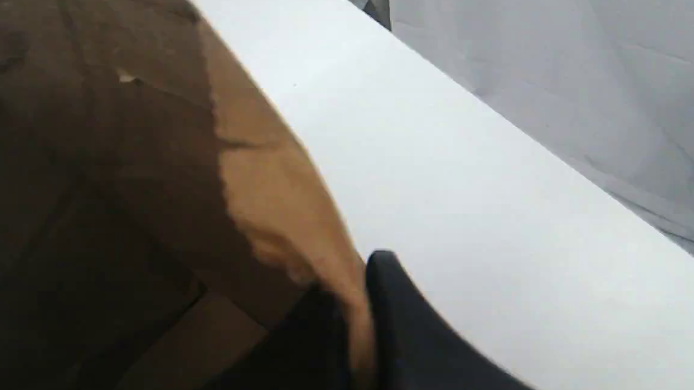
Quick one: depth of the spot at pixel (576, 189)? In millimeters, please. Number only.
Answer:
346
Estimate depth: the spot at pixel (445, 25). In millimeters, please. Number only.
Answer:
1449
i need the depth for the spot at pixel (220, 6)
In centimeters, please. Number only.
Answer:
57.1
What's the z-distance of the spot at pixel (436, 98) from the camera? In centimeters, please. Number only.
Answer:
42.2
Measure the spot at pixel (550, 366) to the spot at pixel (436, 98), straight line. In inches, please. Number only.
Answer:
8.4
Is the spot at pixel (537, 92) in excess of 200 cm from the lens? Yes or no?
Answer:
no
